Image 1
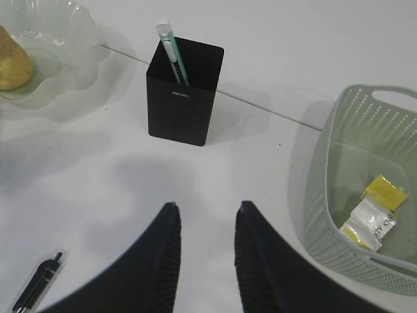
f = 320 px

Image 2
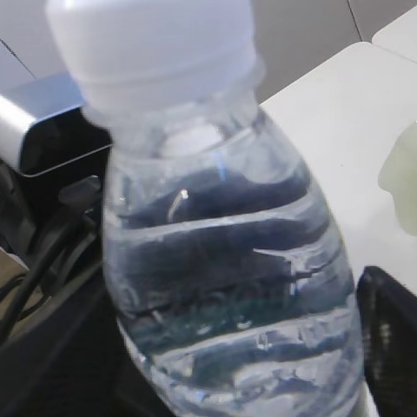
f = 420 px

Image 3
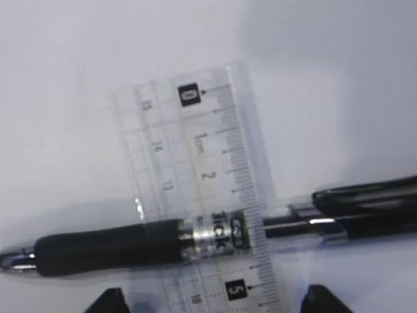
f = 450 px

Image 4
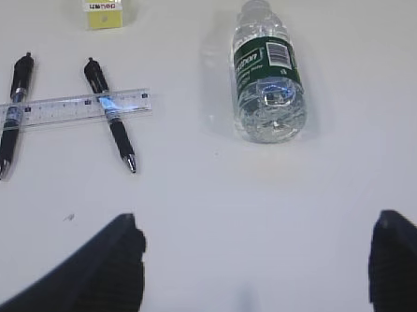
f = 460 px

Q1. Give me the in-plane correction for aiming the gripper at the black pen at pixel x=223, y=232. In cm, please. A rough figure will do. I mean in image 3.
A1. right by 0 centimetres, up by 2 centimetres

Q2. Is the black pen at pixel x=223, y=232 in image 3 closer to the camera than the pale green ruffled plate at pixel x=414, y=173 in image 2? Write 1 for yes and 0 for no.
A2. 1

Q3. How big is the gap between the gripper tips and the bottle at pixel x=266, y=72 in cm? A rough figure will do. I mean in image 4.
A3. 28 centimetres

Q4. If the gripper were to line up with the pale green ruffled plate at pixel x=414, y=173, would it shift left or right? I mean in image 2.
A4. right

